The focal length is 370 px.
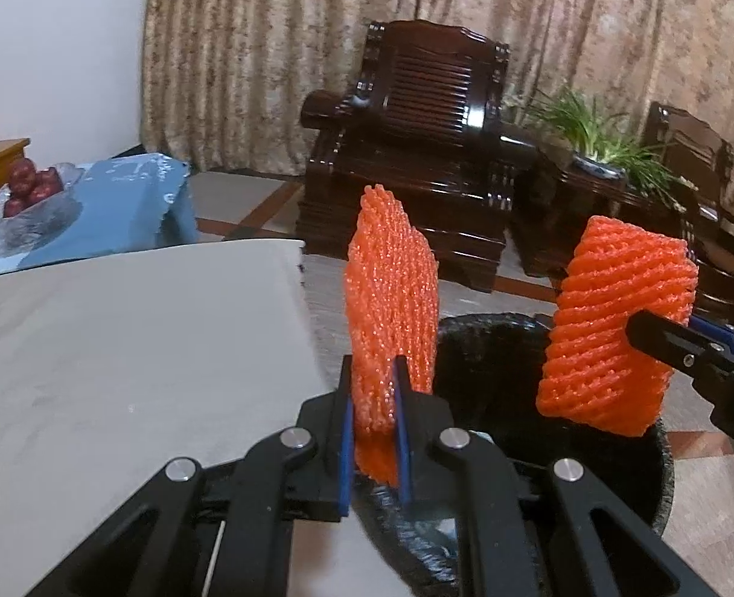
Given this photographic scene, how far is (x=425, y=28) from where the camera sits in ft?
4.768

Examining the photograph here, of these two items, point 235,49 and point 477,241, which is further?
point 235,49

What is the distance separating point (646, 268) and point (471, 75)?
1.770m

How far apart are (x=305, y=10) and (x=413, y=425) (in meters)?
2.238

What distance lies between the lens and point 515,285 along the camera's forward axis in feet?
4.832

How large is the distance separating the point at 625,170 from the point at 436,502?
1.787 meters

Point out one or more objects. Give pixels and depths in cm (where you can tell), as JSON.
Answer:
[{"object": "flat foam net", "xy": [389, 305]}, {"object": "white table", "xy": [99, 365], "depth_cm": 33.1}]

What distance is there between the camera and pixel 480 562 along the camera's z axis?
0.045 meters

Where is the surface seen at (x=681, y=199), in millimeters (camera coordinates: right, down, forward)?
(1417, -425, 1181)

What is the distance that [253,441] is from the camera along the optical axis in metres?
0.303

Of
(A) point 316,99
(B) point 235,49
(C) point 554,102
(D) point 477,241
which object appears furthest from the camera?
(B) point 235,49

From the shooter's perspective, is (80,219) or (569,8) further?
(569,8)

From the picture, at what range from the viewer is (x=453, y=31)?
1.436 metres

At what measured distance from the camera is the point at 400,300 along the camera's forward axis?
0.142 meters

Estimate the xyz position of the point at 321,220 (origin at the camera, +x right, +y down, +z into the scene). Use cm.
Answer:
(-17.5, -29.5, 139.4)

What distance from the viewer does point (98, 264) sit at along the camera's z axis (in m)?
0.464

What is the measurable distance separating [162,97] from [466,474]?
8.831 feet

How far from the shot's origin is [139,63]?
1.776 metres
